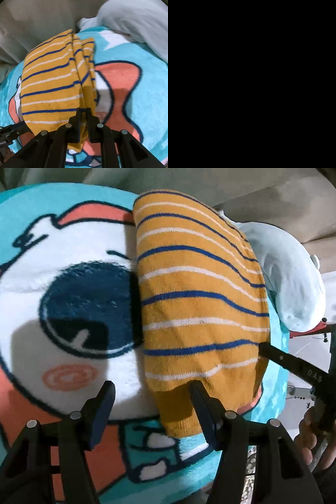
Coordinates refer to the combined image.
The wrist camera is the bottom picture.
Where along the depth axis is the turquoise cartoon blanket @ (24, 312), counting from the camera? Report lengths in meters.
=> The turquoise cartoon blanket @ (24, 312) sits about 0.084m away.
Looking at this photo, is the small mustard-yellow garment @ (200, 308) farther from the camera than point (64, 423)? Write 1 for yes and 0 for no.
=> 1
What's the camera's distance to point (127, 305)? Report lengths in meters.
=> It's roughly 0.134m from the lens.
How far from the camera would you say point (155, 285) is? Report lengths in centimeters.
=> Approximately 11.6cm.
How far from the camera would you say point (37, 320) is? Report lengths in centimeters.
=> Its depth is about 9.0cm.
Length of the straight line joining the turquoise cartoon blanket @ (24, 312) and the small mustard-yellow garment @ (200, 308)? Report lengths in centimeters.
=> I'd say 14.0cm.
